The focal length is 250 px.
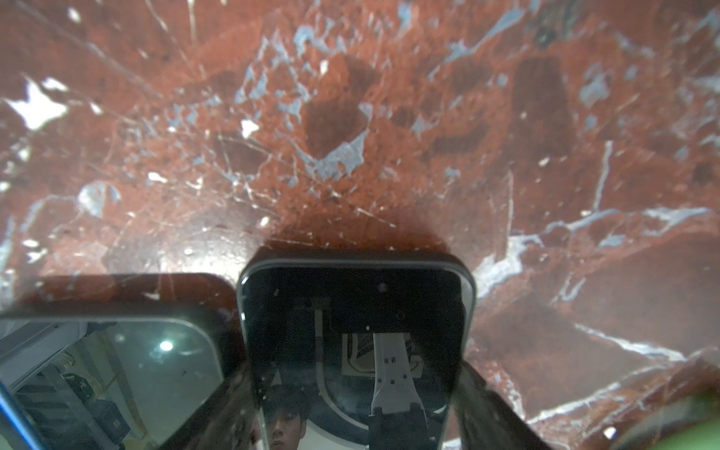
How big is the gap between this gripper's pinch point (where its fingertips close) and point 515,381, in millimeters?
70

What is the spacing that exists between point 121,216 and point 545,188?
0.418 ft

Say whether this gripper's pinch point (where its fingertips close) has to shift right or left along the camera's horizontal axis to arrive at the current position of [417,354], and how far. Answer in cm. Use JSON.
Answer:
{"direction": "right", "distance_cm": 2.2}

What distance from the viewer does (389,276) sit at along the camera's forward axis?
0.256 ft

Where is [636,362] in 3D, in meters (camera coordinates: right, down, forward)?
(0.120, 0.053, 0.106)

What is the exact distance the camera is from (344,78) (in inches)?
2.54

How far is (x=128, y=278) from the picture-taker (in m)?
0.082

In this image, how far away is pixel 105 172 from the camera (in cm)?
7.0

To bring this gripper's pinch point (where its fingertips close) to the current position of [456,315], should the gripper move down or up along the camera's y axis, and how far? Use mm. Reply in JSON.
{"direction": "up", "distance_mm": 23}

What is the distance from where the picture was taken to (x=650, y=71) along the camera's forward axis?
67 mm

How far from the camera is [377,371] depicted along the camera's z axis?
8.8 centimetres

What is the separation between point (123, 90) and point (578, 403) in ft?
0.648

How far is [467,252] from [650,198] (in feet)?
0.194

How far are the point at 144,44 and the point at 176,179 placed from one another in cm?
3.0

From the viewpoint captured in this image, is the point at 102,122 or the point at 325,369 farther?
the point at 325,369

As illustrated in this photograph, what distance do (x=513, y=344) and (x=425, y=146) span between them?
0.082 meters

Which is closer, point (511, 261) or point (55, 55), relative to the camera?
point (55, 55)

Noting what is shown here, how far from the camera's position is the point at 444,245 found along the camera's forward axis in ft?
0.271

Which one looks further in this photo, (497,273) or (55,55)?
(497,273)

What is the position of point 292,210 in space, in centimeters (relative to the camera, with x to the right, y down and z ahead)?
(-1.8, -0.4, 7.6)

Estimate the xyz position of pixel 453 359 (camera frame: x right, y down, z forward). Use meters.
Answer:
(0.035, 0.043, 0.088)

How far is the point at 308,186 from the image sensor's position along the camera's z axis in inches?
2.91

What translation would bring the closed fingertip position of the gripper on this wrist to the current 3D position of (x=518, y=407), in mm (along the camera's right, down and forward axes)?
(73, 24, 17)

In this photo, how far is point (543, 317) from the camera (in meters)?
0.095

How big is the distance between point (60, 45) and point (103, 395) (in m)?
0.101
